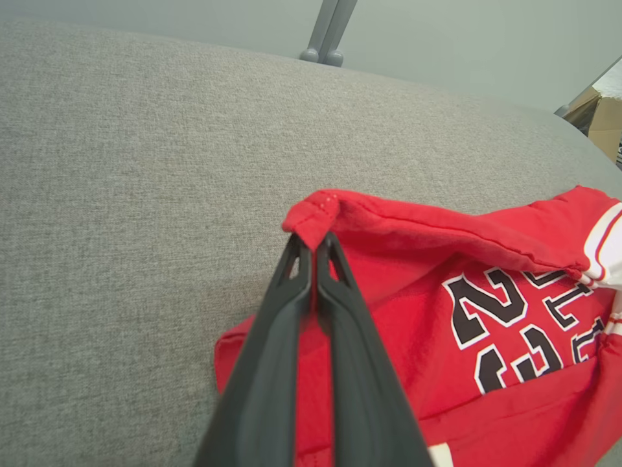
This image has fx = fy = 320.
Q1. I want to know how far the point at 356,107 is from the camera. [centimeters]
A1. approx. 28.8 centimeters

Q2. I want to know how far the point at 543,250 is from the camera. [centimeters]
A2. approx. 22.3 centimeters

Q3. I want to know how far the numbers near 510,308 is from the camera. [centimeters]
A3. approx. 21.6 centimeters

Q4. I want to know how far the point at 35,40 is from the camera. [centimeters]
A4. approx. 20.2 centimeters

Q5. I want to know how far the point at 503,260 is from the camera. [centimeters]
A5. approx. 21.2 centimeters

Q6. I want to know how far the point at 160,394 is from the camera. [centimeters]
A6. approx. 12.6 centimeters

